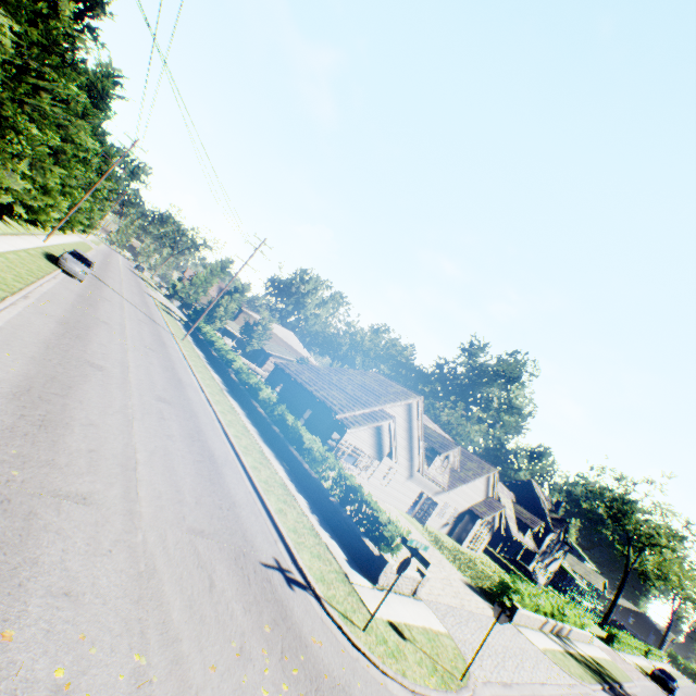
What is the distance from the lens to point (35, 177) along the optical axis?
20.5 m

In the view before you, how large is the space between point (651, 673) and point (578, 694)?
35970mm

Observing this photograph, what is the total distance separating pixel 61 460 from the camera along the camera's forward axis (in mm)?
6945

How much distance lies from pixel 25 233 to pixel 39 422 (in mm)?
28822

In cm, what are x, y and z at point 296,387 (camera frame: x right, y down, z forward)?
(-385, 296, 2597)

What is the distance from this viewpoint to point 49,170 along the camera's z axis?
68.5 feet

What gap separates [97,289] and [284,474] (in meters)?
21.9

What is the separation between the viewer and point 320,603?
8438mm

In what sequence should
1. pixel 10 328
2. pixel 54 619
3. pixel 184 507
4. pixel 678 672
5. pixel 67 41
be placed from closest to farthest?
pixel 54 619
pixel 184 507
pixel 10 328
pixel 67 41
pixel 678 672

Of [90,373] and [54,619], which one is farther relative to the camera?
[90,373]

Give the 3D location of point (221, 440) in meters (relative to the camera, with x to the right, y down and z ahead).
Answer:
(-5.22, 3.83, 14.35)

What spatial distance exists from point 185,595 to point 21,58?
1817cm

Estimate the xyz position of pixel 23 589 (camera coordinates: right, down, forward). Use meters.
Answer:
(-4.06, 3.03, 4.36)

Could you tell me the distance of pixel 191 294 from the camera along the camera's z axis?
2702 inches

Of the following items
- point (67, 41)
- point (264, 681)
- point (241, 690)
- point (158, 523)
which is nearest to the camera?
point (241, 690)

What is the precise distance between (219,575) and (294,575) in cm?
253

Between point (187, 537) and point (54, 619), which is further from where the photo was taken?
point (187, 537)

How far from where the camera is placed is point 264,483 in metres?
12.9

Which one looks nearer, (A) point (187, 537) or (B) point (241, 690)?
(B) point (241, 690)

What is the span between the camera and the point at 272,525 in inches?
416

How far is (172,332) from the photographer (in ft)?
104

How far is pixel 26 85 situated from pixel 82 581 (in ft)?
57.9

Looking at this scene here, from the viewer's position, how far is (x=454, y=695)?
855 cm
